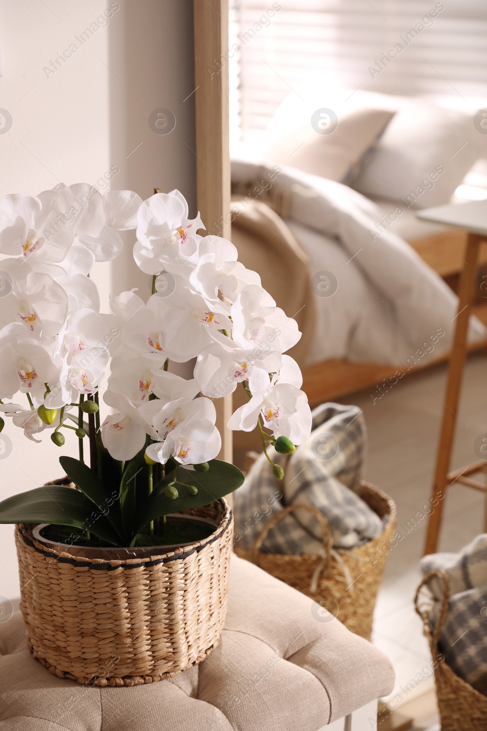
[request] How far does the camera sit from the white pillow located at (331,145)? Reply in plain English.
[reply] Roughly 3.66 metres from the viewpoint.
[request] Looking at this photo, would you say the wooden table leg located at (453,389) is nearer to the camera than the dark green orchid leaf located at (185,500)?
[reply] No.
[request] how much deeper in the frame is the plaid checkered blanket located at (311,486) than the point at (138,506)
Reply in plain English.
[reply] About 0.65 metres.
